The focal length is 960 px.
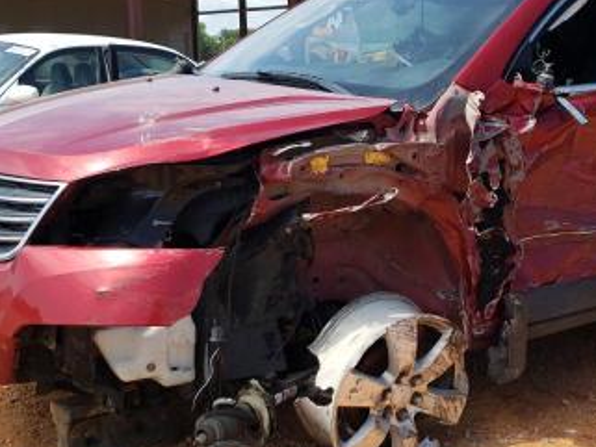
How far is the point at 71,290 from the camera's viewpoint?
115 inches

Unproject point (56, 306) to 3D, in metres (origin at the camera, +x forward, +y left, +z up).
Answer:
(2.95, 0.71, -0.25)

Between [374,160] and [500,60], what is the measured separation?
79 centimetres

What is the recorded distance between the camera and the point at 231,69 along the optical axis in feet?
14.6

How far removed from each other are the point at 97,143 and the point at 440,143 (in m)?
1.13

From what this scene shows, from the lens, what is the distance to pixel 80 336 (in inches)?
122

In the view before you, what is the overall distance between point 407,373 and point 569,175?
1074 millimetres

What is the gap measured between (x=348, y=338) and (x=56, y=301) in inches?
37.4

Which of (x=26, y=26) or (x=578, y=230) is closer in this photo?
(x=578, y=230)

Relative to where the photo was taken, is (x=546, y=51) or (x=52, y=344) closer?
(x=52, y=344)

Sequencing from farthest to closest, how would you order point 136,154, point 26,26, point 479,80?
1. point 26,26
2. point 479,80
3. point 136,154

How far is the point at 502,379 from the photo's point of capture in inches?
142

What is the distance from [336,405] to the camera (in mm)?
3217

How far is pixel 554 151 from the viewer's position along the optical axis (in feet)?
12.1

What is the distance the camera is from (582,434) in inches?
147

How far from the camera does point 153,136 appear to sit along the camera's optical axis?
10.0 ft

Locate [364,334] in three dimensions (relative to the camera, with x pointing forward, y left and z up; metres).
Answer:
(3.27, -0.23, -0.38)

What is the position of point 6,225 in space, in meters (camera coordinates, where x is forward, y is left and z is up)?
(3.19, 0.92, -0.01)

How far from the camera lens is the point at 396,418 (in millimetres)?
3385

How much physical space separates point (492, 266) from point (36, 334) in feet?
5.26

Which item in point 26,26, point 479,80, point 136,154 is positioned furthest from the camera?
point 26,26

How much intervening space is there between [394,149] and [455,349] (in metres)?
0.79

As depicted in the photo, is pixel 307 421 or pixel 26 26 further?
pixel 26 26
